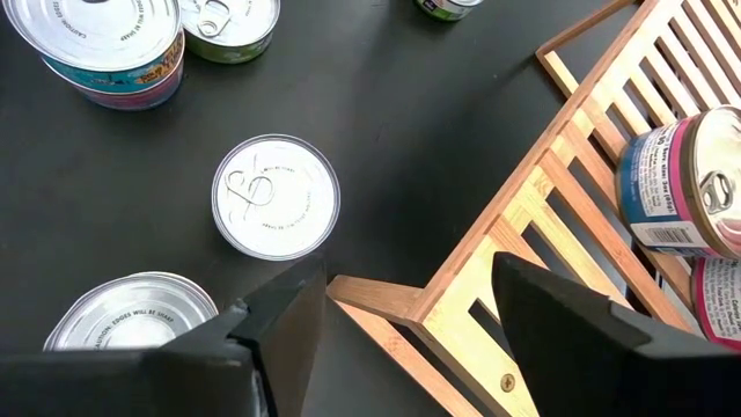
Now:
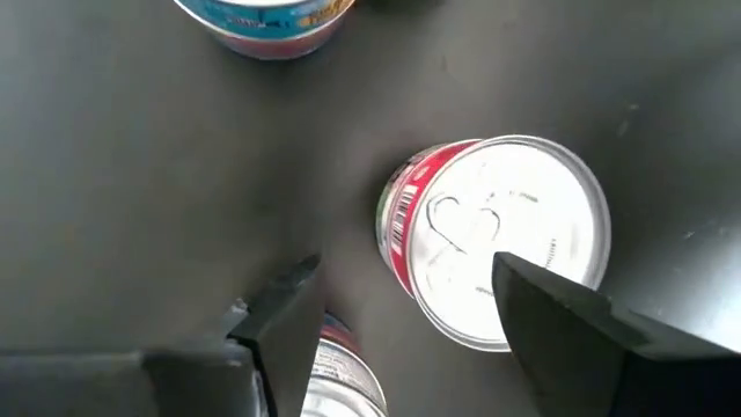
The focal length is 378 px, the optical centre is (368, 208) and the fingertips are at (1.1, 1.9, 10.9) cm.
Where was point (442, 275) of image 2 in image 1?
[239, 215]
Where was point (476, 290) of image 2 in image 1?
[263, 225]
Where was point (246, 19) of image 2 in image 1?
[101, 79]
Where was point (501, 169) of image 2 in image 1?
[268, 155]
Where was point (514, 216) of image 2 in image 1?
[281, 180]
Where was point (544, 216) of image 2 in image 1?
[301, 179]
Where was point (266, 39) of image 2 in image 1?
[120, 93]
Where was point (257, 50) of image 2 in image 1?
[117, 102]
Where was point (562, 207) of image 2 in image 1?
[310, 173]
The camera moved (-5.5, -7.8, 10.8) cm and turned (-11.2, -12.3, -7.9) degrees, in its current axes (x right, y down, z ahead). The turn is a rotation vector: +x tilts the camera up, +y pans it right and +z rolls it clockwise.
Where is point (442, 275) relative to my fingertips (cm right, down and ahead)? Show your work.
In image 1: (239, 215)
Lens distortion: small
With the camera's turn undone = (239, 215) rotated by (11.2, 12.3, 7.9) degrees = (328, 130)
Parallax in y = 130 − 275 = -145 px
Pixels from centre = 130 − 208 = -78 px
Depth = (focal length × move down − pixels from centre × move ahead) ÷ parallax = (378 × (-7.8) − (-78) × 10.8) ÷ (-145) = (-2948.4 − (-842.4)) ÷ (-145) = -2106 ÷ (-145) = 14.5 cm
Right of the camera = (x − centre x) × depth ÷ focal length = (442 − 368) × 14.5 ÷ 378 = 2.8 cm
Down from the camera = (y − centre y) × depth ÷ focal length = (275 − 208) × 14.5 ÷ 378 = 2.6 cm
Offset = (right, down, depth) − fingertips = (2.8, 2.6, 14.5) − (1.1, 1.9, 10.9) = (1.7, 0.7, 3.6) cm
Between the fingers? no
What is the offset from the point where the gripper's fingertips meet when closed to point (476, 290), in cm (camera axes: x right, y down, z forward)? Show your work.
In image 1: (263, 225)
Lens distortion: small
With the camera's turn undone = (263, 225) rotated by (11.2, 12.3, 7.9) degrees = (350, 142)
Parallax in y = 142 − 290 = -148 px
Pixels from centre = 142 − 208 = -66 px
Depth = (focal length × move down − pixels from centre × move ahead) ÷ parallax = (378 × (-7.8) − (-66) × 10.8) ÷ (-148) = (-2948.4 − (-712.8)) ÷ (-148) = -2235.6 ÷ (-148) = 15.1 cm
Right of the camera = (x − centre x) × depth ÷ focal length = (476 − 368) × 15.1 ÷ 378 = 4.3 cm
Down from the camera = (y − centre y) × depth ÷ focal length = (290 − 208) × 15.1 ÷ 378 = 3.3 cm
Offset = (right, down, depth) − fingertips = (4.3, 3.3, 15.1) − (1.1, 1.9, 10.9) = (3.2, 1.4, 4.2) cm
Between the fingers? no
